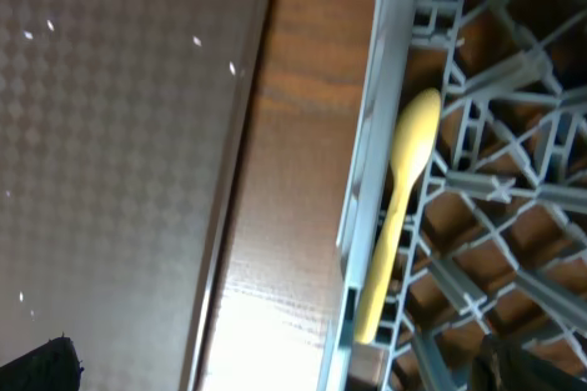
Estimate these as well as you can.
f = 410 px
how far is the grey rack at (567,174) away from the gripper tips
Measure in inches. 9.3
